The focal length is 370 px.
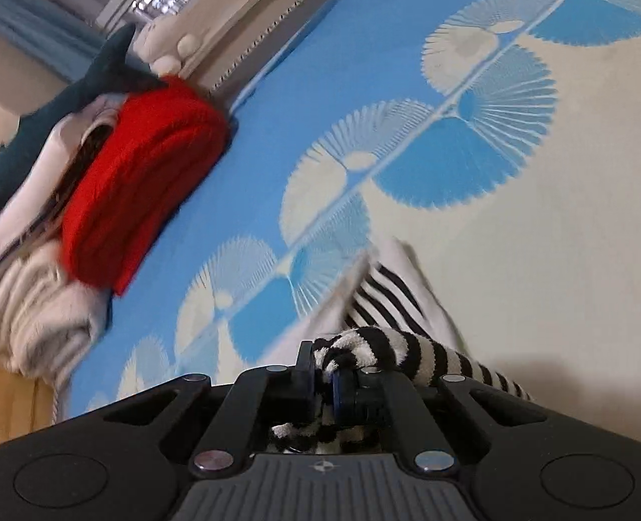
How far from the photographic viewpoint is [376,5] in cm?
69.4

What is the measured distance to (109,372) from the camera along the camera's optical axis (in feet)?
2.875

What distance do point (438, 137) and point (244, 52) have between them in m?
0.972

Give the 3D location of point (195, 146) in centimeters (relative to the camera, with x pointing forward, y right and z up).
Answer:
(78.5, -28.2, 25.7)

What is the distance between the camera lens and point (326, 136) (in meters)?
0.588

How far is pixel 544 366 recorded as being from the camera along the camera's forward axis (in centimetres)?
24.5

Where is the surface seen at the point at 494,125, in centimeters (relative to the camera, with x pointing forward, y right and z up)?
(36.8, 19.3, 15.1)

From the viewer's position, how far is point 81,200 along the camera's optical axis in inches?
31.77

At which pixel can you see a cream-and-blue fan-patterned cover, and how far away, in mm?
(579,177), 277 mm

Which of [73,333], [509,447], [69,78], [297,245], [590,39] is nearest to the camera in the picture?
[509,447]

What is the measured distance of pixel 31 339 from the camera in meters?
0.934

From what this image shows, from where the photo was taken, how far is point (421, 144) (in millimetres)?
435

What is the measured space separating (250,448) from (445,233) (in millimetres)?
337

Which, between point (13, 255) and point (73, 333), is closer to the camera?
point (13, 255)

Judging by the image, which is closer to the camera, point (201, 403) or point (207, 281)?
point (201, 403)

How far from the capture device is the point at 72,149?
759 mm

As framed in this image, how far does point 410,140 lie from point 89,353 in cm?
118.9

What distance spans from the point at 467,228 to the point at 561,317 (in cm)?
13.1
